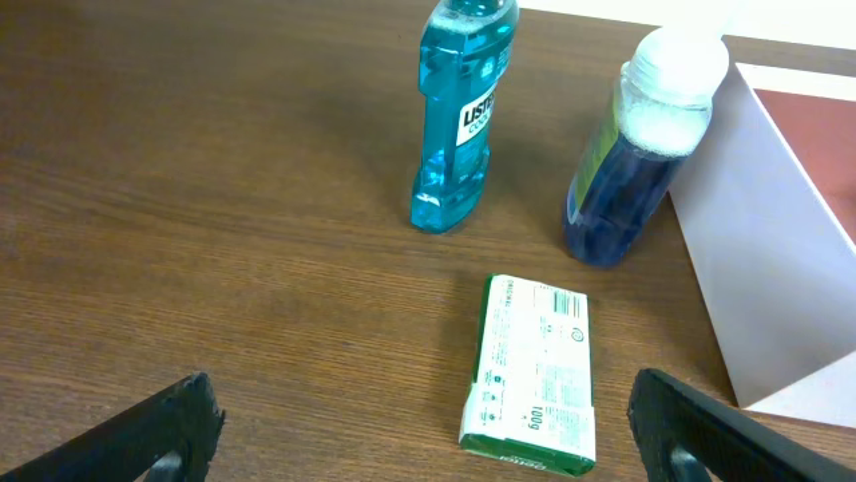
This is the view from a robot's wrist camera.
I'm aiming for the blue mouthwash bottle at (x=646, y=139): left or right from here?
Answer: right
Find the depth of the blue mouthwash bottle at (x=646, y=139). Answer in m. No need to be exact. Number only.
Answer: 0.21
